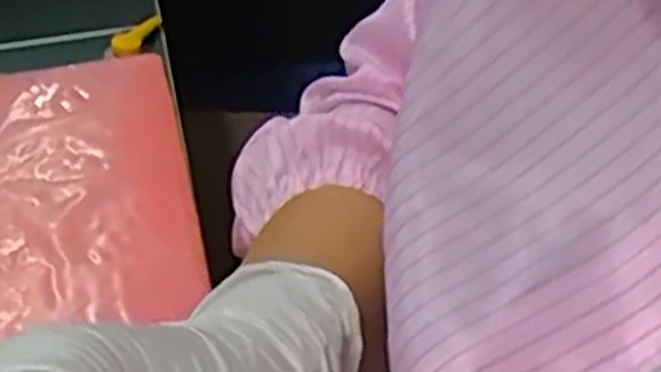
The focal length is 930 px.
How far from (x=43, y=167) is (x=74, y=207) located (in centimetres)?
3.0

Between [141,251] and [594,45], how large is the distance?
21.3 cm

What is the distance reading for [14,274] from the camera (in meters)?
0.368

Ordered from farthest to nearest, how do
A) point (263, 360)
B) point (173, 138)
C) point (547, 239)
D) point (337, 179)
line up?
point (173, 138) > point (337, 179) > point (547, 239) > point (263, 360)

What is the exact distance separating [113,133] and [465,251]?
0.802 feet

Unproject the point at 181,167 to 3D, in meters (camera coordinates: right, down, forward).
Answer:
(-0.068, -0.008, 0.423)

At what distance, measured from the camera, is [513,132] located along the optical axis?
0.241m

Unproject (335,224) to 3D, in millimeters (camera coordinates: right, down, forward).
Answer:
(2, 12, 306)

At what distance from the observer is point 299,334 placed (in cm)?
23.6

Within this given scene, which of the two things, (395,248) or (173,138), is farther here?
(173,138)

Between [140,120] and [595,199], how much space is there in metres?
0.267

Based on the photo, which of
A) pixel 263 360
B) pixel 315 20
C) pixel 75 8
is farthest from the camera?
pixel 315 20

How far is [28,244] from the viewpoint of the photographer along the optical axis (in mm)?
380

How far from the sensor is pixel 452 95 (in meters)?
0.246

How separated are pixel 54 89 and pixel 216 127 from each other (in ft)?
0.883

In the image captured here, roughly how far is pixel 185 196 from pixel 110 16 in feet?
0.529

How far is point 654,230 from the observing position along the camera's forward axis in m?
0.224

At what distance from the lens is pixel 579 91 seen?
23.9 centimetres

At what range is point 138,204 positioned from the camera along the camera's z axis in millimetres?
404

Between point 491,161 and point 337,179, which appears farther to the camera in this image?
point 337,179

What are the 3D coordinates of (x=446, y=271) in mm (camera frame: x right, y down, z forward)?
(28, 21, 233)

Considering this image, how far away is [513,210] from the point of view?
0.775ft

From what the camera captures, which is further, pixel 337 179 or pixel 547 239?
pixel 337 179
